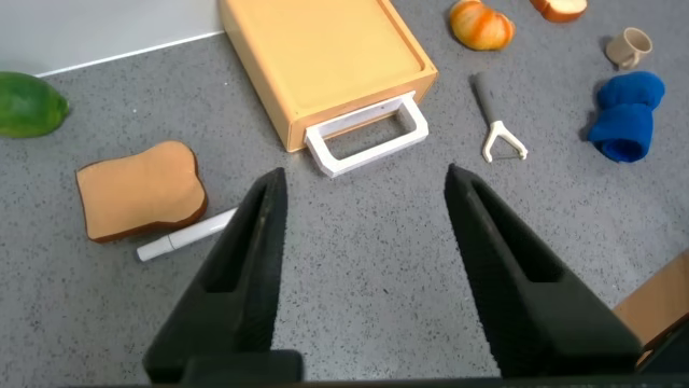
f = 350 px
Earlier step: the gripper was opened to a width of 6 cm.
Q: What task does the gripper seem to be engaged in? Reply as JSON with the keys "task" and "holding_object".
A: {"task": "possibly reaching for the white handle of the yellow-orange drawer-like box", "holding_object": false}
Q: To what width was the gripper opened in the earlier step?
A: 6 cm
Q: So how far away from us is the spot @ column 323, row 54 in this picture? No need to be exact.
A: Approx. 389 mm.
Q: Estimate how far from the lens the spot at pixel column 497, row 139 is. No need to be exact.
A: Approx. 484 mm.
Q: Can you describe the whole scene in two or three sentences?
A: Two black gripper fingers are open above a speckled grey surface, facing a yellow-orange box with a white handle. On the left are a green fruit-like object, a slice of bread and a white marker-like stick. On the right are a small pumpkin-like object, a peeler-like tool with a grey handle, a beige mug, a crumpled blue item and part of another bread-like piece.
